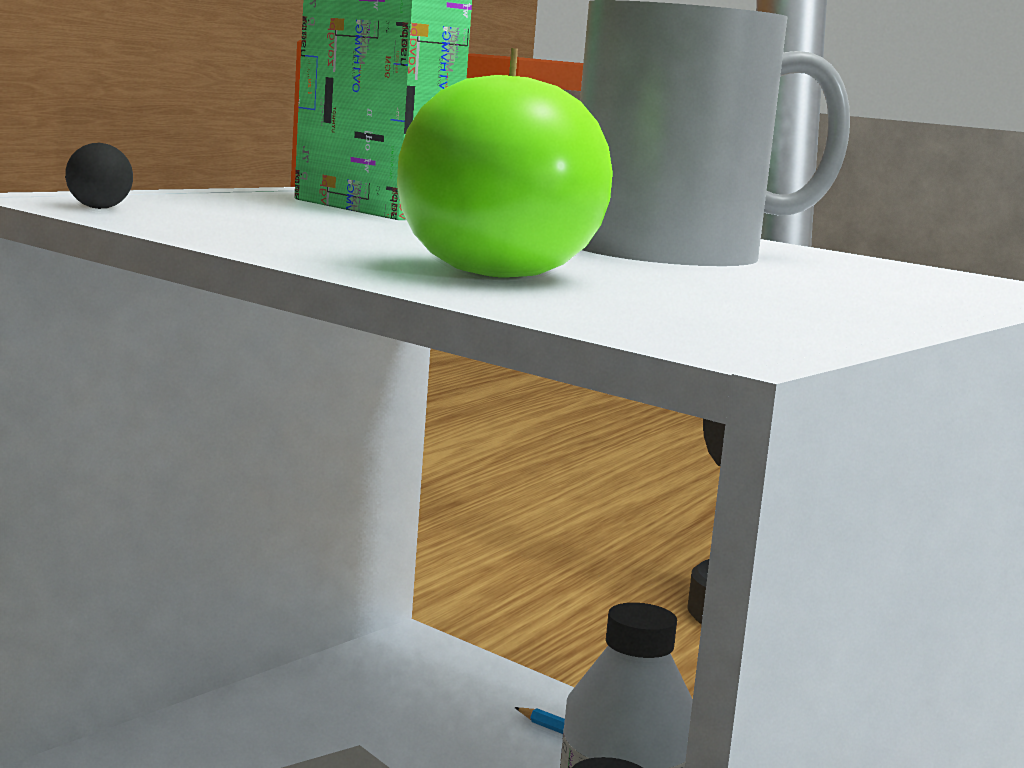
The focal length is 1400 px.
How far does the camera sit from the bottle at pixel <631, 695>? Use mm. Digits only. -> 593
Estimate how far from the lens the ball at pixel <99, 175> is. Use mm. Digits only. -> 624
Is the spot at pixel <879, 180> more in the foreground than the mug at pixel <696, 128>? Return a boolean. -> False
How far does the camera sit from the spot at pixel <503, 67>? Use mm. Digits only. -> 2196
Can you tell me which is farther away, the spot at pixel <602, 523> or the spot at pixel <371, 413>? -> spot at pixel <602, 523>
